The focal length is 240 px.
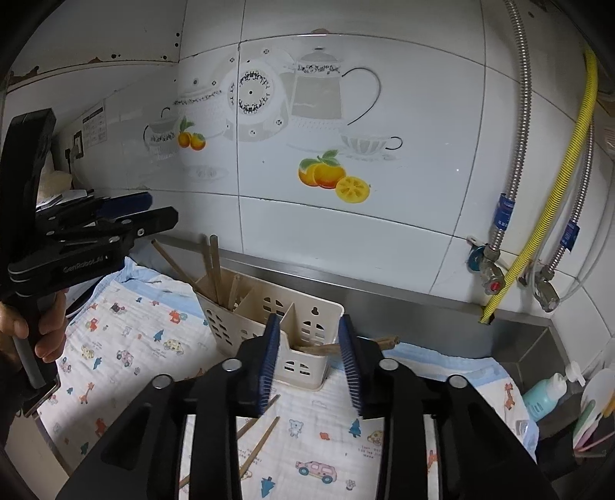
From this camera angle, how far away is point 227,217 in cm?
38.6

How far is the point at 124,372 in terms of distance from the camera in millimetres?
292

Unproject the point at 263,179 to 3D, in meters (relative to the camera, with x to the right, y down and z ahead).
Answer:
(-0.064, -0.121, 0.331)

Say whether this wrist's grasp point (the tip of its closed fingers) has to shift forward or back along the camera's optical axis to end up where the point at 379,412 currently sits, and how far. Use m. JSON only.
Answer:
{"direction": "back", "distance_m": 0.060}

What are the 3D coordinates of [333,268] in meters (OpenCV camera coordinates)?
(0.042, 0.011, 0.379)

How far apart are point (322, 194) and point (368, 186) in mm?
64

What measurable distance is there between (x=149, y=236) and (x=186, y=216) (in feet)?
0.41

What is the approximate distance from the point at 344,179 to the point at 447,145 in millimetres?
147

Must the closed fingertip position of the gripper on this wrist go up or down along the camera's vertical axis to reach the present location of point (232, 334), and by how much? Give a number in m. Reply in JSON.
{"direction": "down", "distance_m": 0.062}

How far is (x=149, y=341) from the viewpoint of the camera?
0.36 m

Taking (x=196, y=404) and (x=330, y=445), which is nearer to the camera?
(x=196, y=404)

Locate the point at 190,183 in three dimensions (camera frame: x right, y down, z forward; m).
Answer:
(-0.207, -0.139, 0.370)

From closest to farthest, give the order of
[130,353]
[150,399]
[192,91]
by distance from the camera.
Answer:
1. [150,399]
2. [192,91]
3. [130,353]

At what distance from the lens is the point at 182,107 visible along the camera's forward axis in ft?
0.96

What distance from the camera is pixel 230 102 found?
274 mm

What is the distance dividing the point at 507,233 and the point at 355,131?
263 millimetres

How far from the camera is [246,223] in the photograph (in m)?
0.38

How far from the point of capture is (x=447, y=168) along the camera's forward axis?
24.5 centimetres

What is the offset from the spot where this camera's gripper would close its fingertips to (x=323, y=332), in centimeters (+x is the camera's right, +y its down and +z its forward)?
(2.1, 6.2, 18.7)

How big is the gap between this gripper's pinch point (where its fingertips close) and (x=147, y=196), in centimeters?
19.9

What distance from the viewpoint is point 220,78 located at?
254 millimetres

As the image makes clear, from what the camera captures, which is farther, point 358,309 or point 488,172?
point 358,309

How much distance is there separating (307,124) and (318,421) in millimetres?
403

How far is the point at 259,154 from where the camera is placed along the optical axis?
0.31 m

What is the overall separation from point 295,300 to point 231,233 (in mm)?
184

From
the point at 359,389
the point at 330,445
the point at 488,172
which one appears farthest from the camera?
the point at 330,445

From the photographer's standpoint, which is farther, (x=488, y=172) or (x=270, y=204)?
(x=270, y=204)
